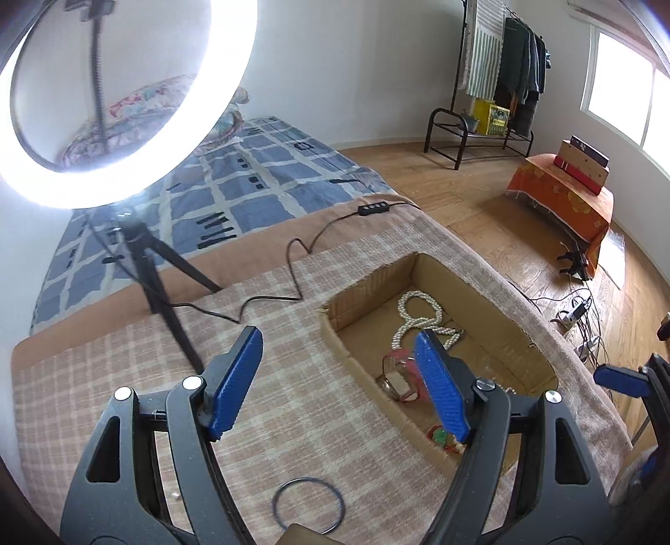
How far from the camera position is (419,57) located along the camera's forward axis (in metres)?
1.383

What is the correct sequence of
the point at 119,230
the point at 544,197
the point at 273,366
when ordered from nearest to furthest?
the point at 119,230 < the point at 273,366 < the point at 544,197

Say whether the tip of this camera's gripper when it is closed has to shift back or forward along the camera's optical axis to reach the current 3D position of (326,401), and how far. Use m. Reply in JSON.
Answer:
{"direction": "forward", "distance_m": 0.123}

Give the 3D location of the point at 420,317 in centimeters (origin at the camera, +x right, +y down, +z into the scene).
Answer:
(11.3, 7.1, 32.8)

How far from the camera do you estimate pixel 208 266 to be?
15.29 inches

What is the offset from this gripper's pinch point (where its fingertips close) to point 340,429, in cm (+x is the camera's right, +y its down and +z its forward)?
(0.5, 13.8, 10.0)

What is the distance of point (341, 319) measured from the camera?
0.308 meters

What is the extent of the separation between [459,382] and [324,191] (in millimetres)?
571

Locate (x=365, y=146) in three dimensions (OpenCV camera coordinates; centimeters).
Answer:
(21.4, -85.2, 174.0)

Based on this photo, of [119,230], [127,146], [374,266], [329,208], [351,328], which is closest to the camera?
[119,230]

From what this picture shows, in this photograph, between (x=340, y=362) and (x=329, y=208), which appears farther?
(x=329, y=208)

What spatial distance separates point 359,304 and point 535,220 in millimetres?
1505

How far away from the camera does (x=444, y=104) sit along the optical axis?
1.786 m

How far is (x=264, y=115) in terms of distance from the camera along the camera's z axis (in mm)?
1265

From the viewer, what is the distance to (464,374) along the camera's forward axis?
0.254ft

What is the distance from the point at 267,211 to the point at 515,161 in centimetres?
262.4

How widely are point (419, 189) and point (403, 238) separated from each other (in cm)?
98.1

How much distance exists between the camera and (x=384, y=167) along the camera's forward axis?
4.842ft

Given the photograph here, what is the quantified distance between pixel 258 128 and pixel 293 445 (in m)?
1.224

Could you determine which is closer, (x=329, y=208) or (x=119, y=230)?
(x=119, y=230)

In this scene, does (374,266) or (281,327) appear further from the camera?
(374,266)

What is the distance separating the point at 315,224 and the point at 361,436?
0.363 m

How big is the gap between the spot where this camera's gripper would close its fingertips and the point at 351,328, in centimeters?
19.4

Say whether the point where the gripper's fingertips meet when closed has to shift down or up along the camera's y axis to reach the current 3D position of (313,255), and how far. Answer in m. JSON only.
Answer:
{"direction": "up", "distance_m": 0.049}

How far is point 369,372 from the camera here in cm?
27.5

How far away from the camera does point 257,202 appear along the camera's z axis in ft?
1.845

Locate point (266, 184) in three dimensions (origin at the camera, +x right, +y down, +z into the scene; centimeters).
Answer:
(-17.8, -20.5, 63.0)
